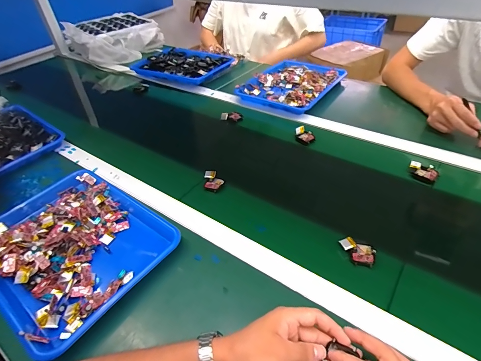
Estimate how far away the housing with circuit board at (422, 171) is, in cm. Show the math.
Opposite edges: (408, 167), (438, 177)
True size ≈ 6.4 cm
Size in the image = √((438 − 408)² + (177 − 167)²) = 32 px
Focal length ≈ 300 px
Distance = focal length × true size / size in the image = 300 × 6.4 / 32 = 60.0 cm
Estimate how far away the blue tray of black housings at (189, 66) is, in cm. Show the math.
Opposite edges: (131, 68), (234, 59)
True size ≈ 38.9 cm
Size in the image = √((234 − 131)² + (68 − 59)²) = 103 px
Distance = focal length × true size / size in the image = 300 × 38.9 / 103 = 113.3 cm
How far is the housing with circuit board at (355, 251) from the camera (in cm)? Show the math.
Opposite edges: (338, 241), (375, 256)
True size ≈ 6.6 cm
Size in the image = √((375 − 338)² + (256 − 241)²) = 40 px
Distance = focal length × true size / size in the image = 300 × 6.6 / 40 = 49.5 cm
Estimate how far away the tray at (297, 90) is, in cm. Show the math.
Opposite edges: (234, 93), (346, 72)
True size ≈ 36.0 cm
Size in the image = √((346 − 234)² + (93 − 72)²) = 114 px
Distance = focal length × true size / size in the image = 300 × 36.0 / 114 = 94.7 cm
